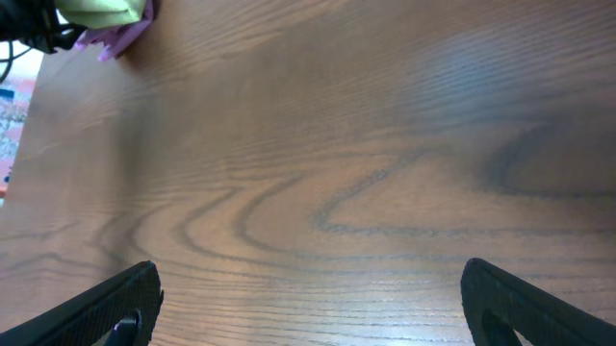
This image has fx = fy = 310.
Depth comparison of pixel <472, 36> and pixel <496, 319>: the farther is pixel <472, 36>.
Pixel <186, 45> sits 0.474m from the camera.
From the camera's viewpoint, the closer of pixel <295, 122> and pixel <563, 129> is pixel <563, 129>.
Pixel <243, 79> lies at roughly 0.379m from the camera.
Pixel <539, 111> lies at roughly 0.208m from the camera.
